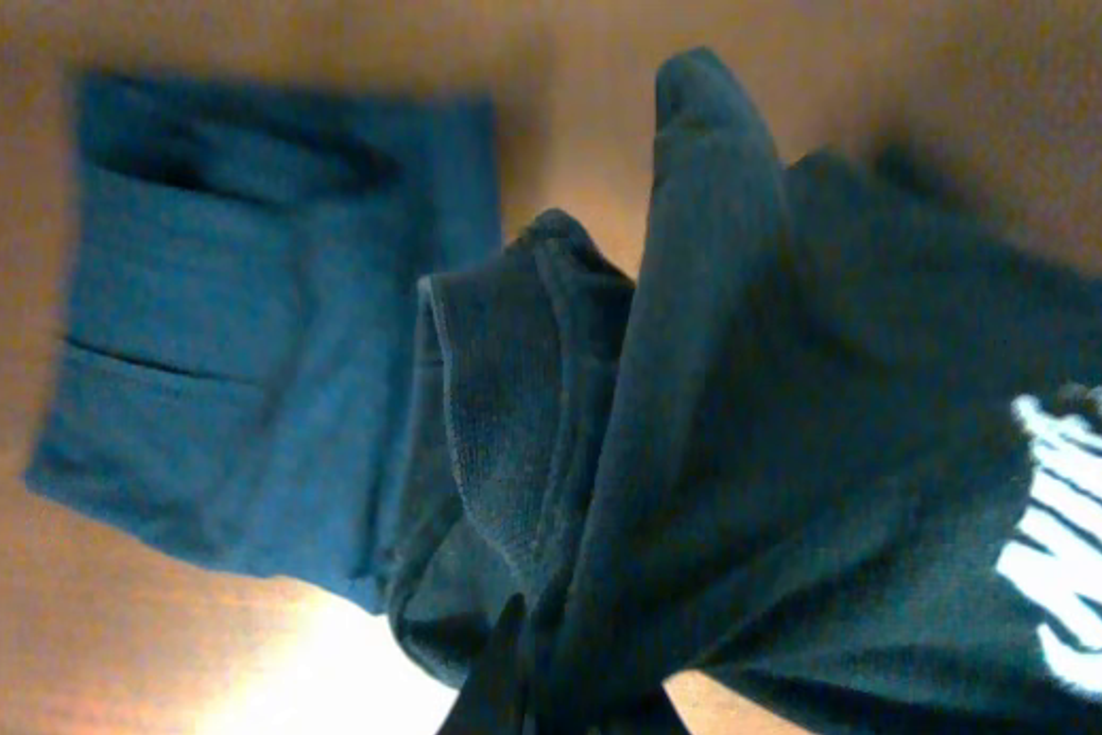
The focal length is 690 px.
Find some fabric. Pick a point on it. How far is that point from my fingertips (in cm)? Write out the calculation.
Where the fingertips would meet: at (564, 628), depth: about 9.5 cm
Fabric: at (279, 202), depth: about 34.9 cm
Ahead = object depth - fingertip depth = 34.9 - 9.5 = 25.4 cm
Right of the fingertips: about -14.8 cm
Down from the fingertips: about -12.6 cm
Total distance = sqrt(ahead^2 + right^2 + down^2) = sqrt(25.4^2 + (-14.8)^2 + (-12.6)^2) = 32.0 cm
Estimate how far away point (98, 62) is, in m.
0.42
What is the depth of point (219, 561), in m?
0.38
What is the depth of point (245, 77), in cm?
39.0
